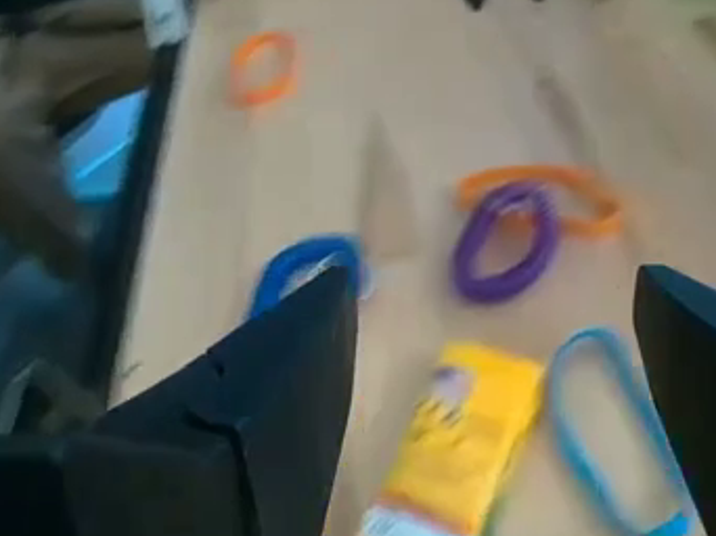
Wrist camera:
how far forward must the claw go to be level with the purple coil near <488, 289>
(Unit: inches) Roughly 5.7 in.
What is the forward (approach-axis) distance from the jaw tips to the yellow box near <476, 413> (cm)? Roughly 9.2 cm.
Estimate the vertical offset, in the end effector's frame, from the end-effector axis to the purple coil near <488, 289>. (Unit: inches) Down 3.4 in.
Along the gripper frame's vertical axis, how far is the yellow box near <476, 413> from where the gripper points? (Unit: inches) Down 4.0 in.
